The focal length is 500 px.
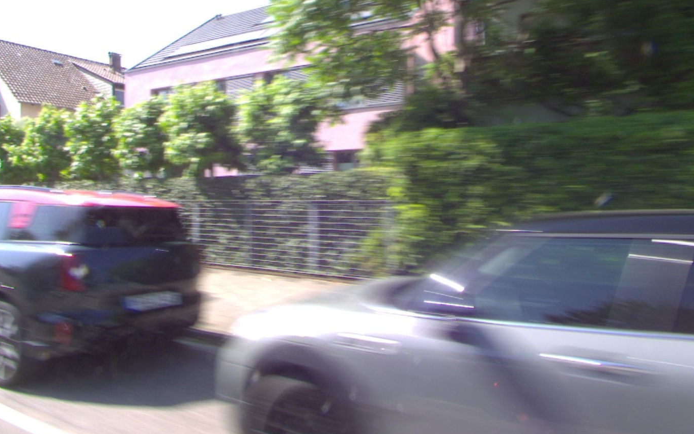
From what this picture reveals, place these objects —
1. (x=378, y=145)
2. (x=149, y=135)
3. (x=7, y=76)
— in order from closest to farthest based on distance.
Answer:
1. (x=378, y=145)
2. (x=149, y=135)
3. (x=7, y=76)

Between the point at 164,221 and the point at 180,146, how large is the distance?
5593mm

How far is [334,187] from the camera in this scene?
8.41 m

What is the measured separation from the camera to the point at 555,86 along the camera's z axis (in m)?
10.1

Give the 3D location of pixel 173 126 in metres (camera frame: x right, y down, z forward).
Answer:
(-3.61, -1.81, 10.23)

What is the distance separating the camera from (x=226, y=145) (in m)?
10.2

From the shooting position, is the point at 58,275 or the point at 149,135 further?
the point at 149,135

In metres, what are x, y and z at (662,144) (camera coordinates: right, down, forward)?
(3.61, -0.81, 5.84)

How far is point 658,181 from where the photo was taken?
231 inches

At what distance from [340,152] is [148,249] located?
41.6 feet

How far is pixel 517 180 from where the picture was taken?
261 inches

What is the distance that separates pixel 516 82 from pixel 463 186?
16.4ft

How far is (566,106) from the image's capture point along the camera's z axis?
1008 centimetres

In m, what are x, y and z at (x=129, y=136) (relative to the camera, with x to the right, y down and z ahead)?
(-4.98, -1.77, 11.19)

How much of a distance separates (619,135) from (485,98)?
5221mm

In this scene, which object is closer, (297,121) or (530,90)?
(297,121)

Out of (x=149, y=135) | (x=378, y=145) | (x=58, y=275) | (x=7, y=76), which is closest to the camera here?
(x=58, y=275)

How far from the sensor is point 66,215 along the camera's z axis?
4100 mm

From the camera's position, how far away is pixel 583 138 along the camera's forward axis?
6.28 m

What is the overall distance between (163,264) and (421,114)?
218 inches

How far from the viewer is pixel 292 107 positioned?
8.83 m

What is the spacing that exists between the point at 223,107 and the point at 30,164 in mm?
7786

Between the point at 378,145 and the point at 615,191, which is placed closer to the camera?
the point at 615,191
